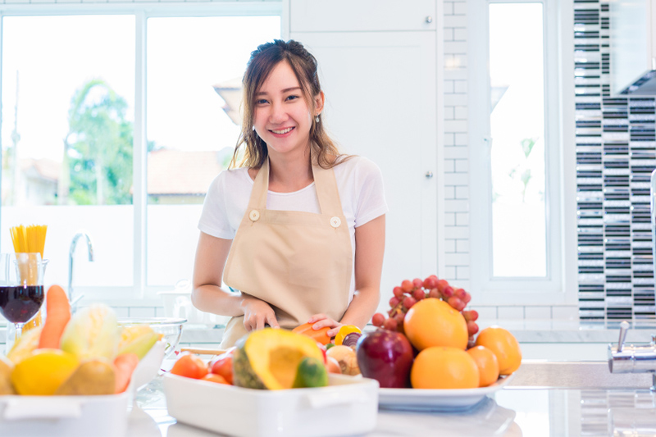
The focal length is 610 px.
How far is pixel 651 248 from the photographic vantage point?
3.12 m

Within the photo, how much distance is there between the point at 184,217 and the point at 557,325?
78.6 inches

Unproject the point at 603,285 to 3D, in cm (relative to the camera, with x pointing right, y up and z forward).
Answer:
(143, -35, 314)

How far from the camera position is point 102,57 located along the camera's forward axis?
11.2 feet

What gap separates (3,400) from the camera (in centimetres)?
57

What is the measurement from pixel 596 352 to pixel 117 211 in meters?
2.52

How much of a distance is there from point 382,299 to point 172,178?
1437 mm

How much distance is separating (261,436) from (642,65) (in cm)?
275

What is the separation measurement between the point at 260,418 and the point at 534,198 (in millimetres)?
2932

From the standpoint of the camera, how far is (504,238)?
3.28 m

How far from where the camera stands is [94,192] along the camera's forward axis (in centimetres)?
339

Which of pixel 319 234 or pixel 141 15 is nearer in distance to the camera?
pixel 319 234

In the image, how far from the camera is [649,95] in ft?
10.0

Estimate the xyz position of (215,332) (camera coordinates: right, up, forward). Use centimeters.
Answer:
(-47, -48, 254)

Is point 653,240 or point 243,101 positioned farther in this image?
point 243,101

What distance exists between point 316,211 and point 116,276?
212cm

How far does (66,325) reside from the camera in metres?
0.70

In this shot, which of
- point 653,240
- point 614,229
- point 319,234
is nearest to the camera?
point 653,240

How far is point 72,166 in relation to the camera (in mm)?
3393

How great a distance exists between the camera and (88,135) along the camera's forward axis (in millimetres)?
3395

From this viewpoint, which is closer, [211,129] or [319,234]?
[319,234]

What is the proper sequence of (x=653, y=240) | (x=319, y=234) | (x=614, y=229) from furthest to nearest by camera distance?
1. (x=614, y=229)
2. (x=319, y=234)
3. (x=653, y=240)

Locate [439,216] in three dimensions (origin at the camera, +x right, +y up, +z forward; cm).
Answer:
(49, 1, 267)
